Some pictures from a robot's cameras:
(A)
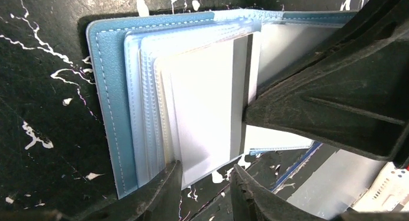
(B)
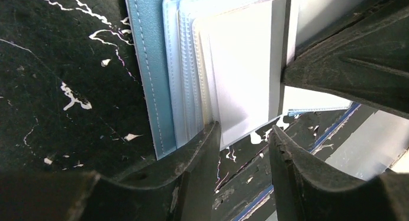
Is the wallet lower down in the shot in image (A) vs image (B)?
yes

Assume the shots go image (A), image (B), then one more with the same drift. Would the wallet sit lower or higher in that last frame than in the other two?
higher

